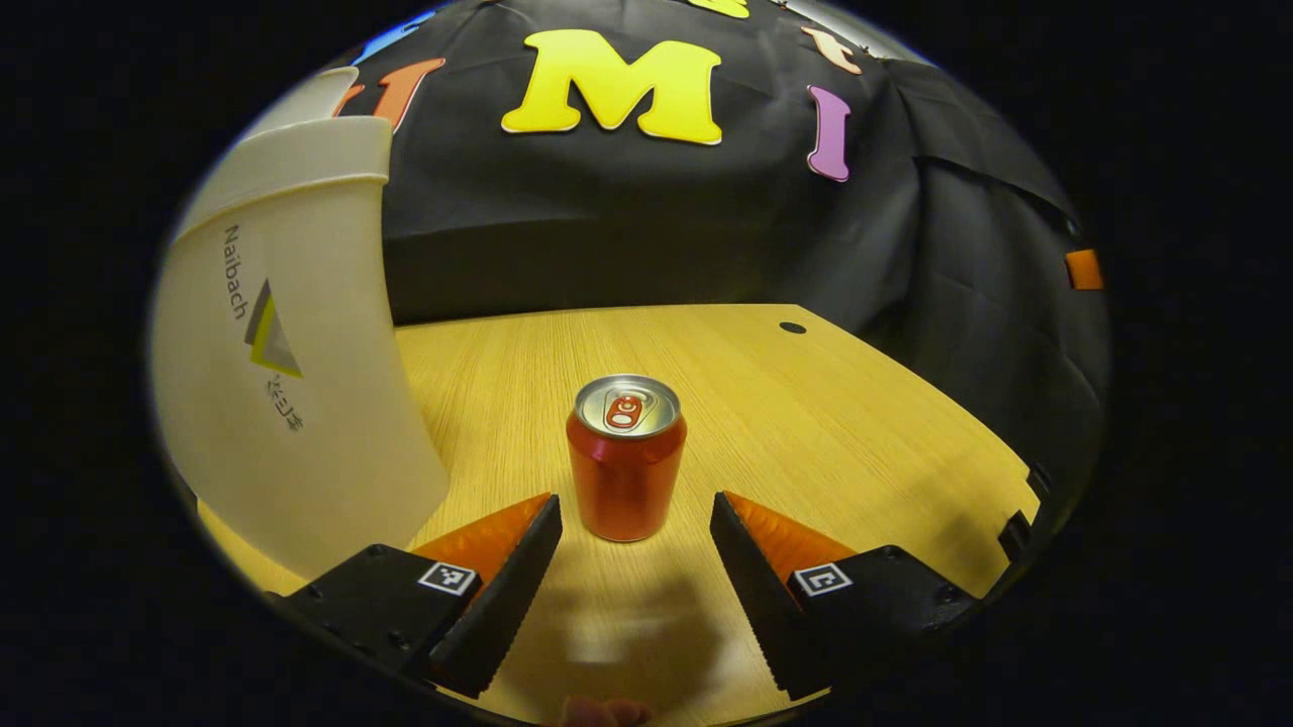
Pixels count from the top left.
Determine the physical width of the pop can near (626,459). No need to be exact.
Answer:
5 centimetres
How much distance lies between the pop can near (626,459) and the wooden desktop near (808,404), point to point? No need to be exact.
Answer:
27 centimetres
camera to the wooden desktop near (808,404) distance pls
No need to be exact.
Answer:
33 centimetres
